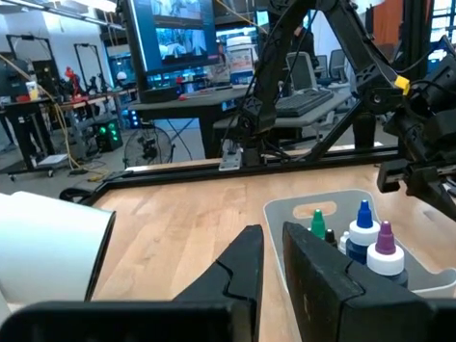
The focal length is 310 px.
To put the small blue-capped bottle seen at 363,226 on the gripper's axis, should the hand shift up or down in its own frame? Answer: Down
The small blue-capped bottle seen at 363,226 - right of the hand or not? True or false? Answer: True
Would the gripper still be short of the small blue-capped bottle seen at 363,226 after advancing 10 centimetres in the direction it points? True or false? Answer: True
